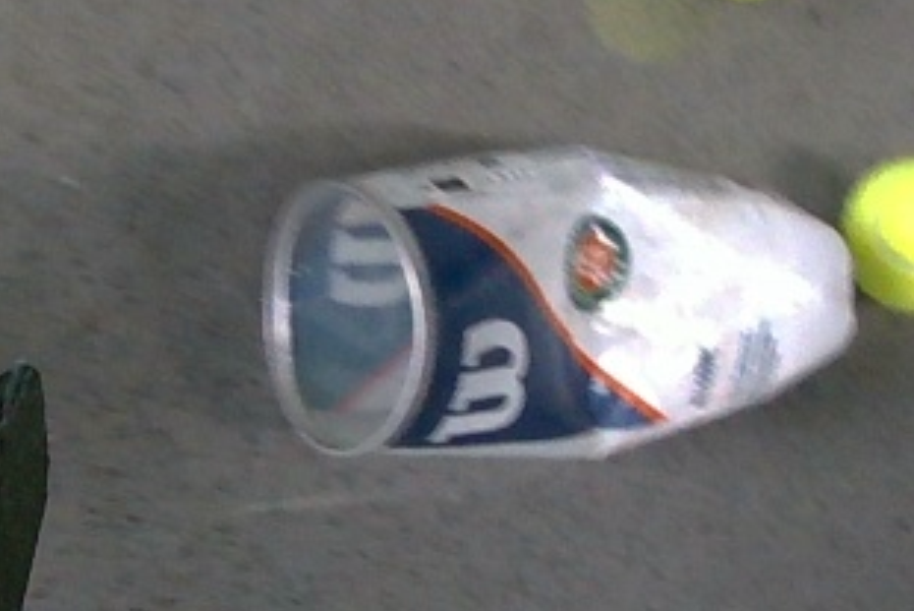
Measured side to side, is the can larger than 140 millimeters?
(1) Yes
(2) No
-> (2)
